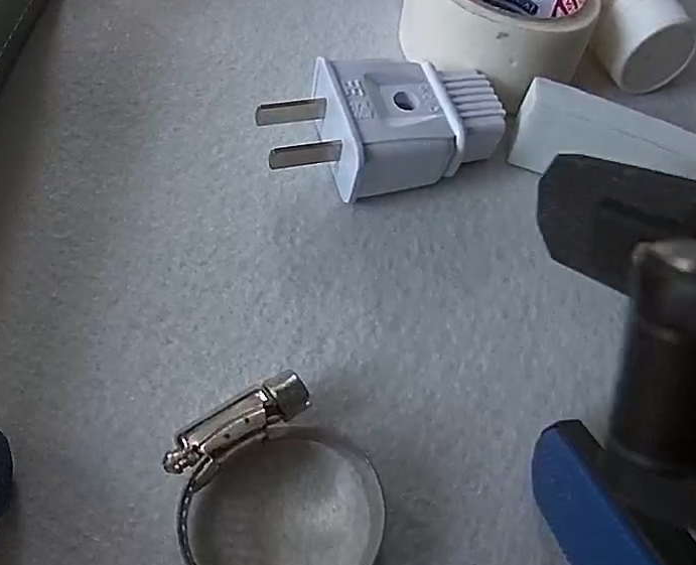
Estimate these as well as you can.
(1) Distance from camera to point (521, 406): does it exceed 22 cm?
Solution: no
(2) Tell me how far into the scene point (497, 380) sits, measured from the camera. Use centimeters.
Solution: Approximately 12.5 cm.
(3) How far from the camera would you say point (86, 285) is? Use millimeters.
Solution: It's roughly 124 mm from the lens.
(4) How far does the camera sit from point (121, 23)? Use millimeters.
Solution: Roughly 161 mm.
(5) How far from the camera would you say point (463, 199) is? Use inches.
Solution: It's 5.7 in away.
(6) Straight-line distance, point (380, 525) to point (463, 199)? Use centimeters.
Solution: Straight line: 7.7 cm.
